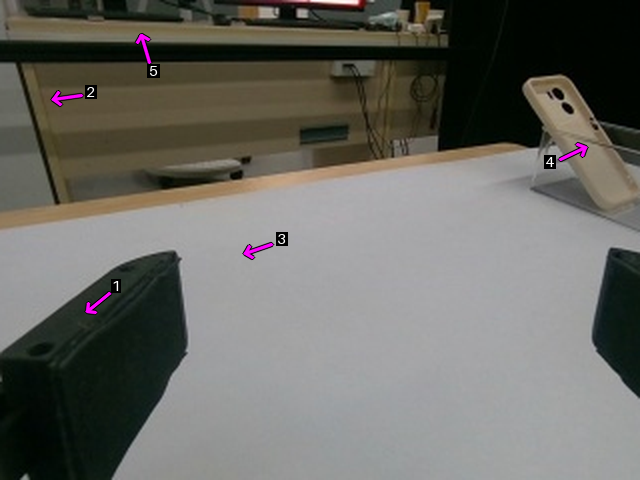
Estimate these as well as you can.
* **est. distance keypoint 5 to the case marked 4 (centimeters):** 118
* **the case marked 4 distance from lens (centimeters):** 45
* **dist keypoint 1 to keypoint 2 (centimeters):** 140
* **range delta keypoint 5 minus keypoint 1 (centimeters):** 114
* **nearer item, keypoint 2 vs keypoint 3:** keypoint 3
